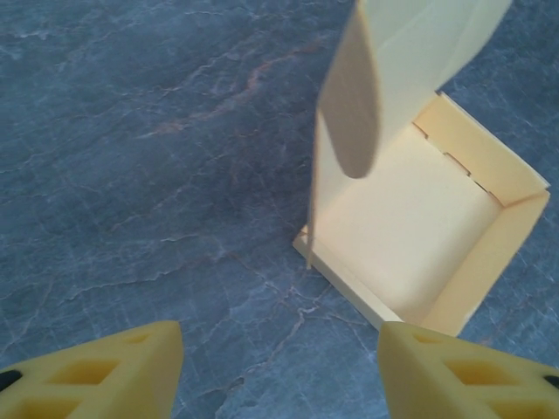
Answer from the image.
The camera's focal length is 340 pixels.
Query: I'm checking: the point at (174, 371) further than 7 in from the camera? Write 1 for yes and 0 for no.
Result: 0
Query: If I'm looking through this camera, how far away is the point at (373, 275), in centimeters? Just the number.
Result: 24
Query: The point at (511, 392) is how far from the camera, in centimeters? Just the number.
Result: 6
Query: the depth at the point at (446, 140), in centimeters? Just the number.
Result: 27
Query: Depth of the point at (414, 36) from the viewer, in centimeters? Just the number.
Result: 14
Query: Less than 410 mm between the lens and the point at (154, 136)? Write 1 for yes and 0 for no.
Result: 1
